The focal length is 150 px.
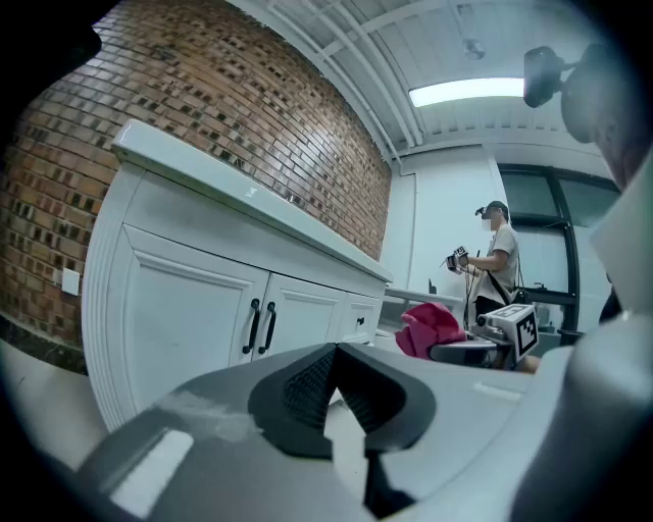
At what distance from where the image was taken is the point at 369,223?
1563mm

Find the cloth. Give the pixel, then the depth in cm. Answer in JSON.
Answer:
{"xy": [429, 329], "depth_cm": 17.0}

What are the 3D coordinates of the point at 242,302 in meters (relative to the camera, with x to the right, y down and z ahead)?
(-0.178, 0.078, 0.279)

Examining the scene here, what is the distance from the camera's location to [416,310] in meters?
0.19

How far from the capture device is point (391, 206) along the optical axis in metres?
1.87

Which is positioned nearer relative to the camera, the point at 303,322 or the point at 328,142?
the point at 303,322

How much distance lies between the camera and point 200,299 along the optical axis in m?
0.22

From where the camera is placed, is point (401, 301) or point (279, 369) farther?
point (401, 301)

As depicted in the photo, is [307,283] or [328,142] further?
[328,142]

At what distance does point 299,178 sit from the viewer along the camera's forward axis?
87.8cm

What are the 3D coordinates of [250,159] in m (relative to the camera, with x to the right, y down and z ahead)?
(-0.409, -0.531, 0.640)

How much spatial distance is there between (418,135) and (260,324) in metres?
2.58

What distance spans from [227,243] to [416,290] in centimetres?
162.9

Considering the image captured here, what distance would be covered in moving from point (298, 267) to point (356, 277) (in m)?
0.27

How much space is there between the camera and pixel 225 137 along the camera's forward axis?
0.53 metres

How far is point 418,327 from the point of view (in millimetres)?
179

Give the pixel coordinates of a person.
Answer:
(499,260)

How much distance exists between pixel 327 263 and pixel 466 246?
1.61m

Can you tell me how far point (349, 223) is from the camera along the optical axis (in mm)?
1291
